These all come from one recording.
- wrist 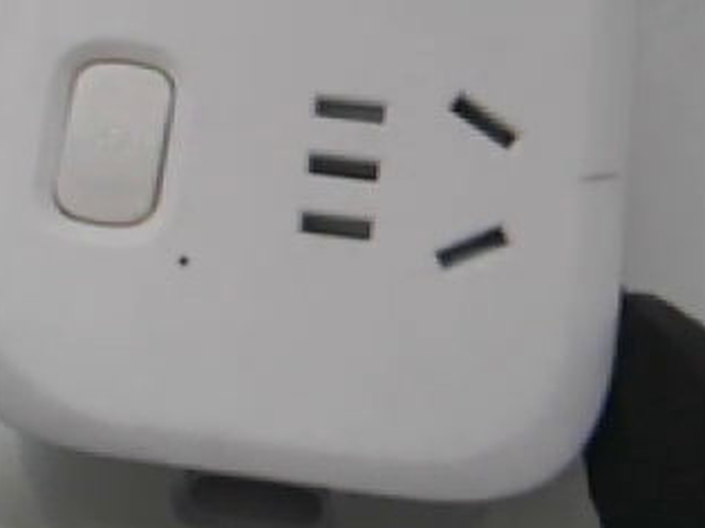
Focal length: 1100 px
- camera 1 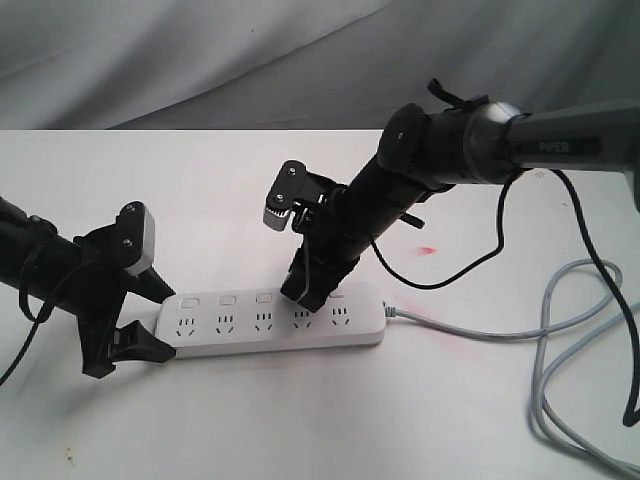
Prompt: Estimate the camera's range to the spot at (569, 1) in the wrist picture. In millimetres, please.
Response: Looks like 114 millimeters.

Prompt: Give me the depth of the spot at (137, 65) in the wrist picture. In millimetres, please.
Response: I'd estimate 111 millimeters.

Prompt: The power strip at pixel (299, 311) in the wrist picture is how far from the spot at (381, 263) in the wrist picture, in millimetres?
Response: Close to 9 millimeters.

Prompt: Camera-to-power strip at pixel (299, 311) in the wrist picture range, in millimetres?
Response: Estimated at 109 millimeters.

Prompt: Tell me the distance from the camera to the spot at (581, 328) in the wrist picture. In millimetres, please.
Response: 110 millimeters or so.

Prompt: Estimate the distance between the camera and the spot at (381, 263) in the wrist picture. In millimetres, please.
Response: Close to 109 millimeters.

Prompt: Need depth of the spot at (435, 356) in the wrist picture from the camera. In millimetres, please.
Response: Estimated at 109 millimeters.

